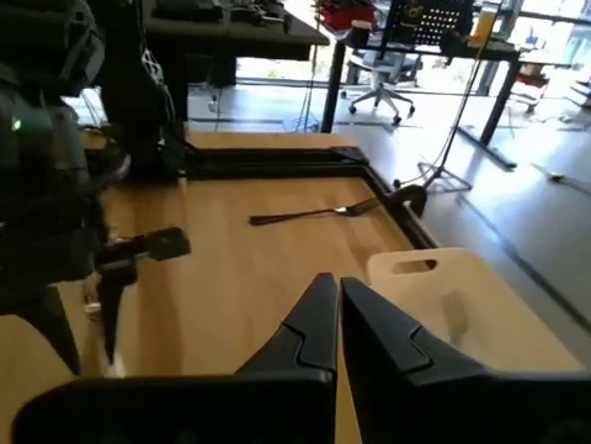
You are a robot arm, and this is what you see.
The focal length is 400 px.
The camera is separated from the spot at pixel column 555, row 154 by 3.3 m.
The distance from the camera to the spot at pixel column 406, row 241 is 0.6 m.
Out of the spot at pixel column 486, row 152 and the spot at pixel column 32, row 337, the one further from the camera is the spot at pixel column 486, row 152.
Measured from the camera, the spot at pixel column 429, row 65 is 3.4 m away.
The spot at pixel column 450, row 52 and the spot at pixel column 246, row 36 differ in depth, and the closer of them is the spot at pixel column 246, row 36.
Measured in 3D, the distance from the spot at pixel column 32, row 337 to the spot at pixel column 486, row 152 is 3.4 m.
